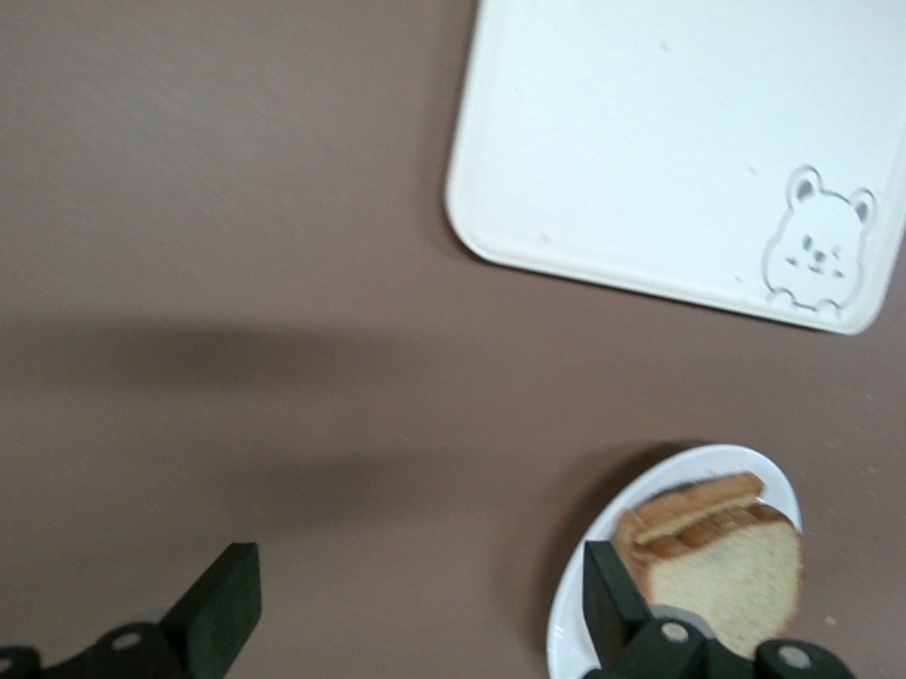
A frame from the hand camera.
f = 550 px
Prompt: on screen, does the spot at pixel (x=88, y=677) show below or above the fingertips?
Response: below

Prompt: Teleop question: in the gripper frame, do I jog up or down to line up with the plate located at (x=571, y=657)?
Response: down

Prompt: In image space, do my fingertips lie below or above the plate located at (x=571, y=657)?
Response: above

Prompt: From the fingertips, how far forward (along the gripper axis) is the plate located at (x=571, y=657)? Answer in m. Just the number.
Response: 0.192

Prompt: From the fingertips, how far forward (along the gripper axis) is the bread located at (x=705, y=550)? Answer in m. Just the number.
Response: 0.170

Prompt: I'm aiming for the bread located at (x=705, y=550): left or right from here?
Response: right

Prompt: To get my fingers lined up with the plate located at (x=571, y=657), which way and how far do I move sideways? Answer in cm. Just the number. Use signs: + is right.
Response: 8.7

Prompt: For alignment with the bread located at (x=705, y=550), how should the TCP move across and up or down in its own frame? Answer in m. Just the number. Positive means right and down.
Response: 0.165, 0.081

